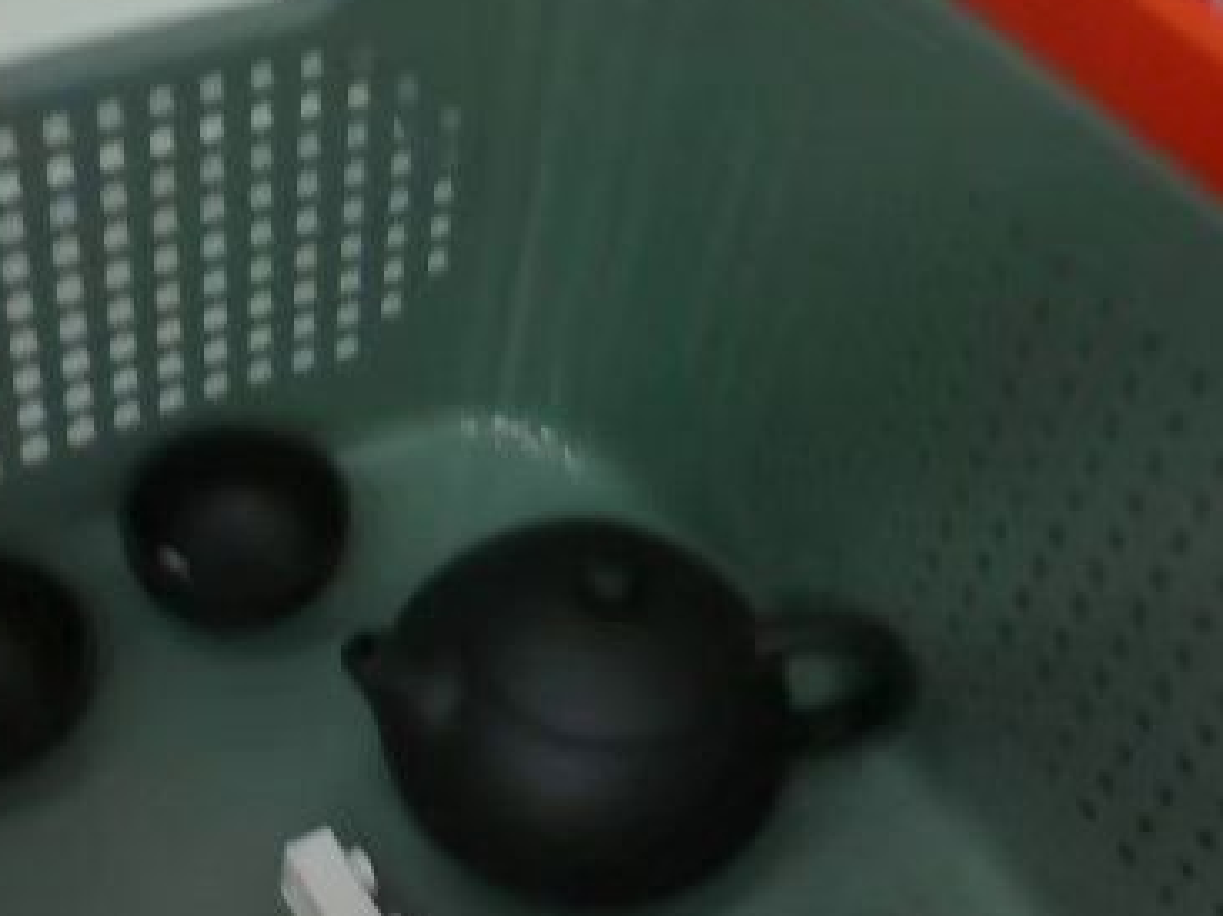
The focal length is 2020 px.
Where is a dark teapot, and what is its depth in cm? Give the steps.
Location: (589, 720)
Endpoints: (506, 536), (746, 845)
Span in the image = √((746 - 506)² + (845 - 536)²) = 391 px
True span ≈ 7.7 cm
Distance = focal length · true span / span in the image = 2020 · 7.7 / 391 = 39.8 cm
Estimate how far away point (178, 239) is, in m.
0.420
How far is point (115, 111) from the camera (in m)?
0.389
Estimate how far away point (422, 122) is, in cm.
43.5
